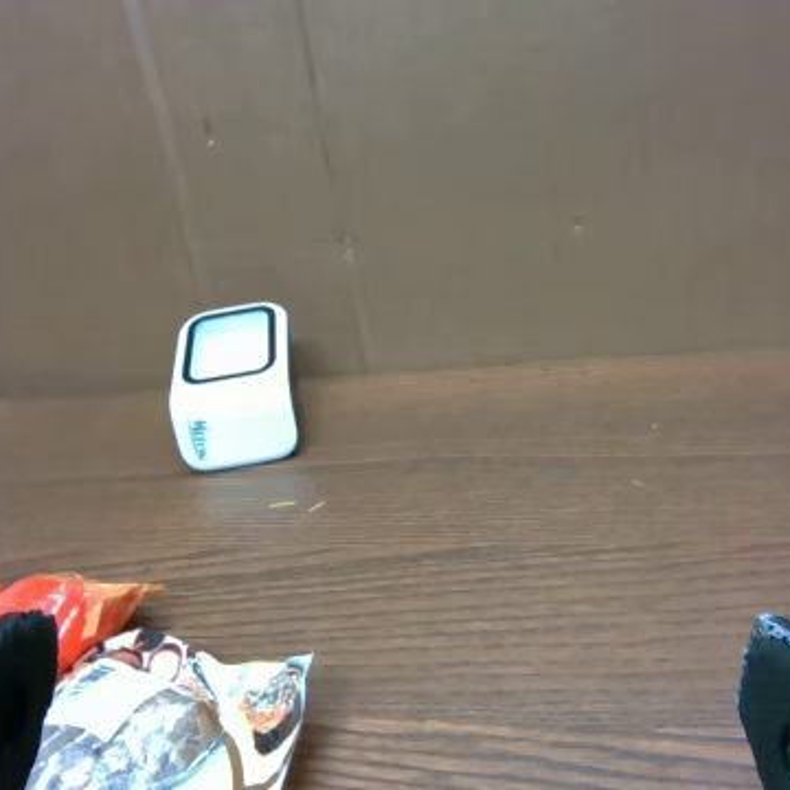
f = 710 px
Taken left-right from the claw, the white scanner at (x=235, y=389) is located 118 mm to the left.
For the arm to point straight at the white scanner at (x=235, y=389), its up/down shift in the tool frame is 144 mm down.
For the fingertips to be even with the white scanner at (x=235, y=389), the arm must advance 403 mm.
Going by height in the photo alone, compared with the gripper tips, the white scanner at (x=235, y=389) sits higher.
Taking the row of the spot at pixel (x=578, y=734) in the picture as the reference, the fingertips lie above it.
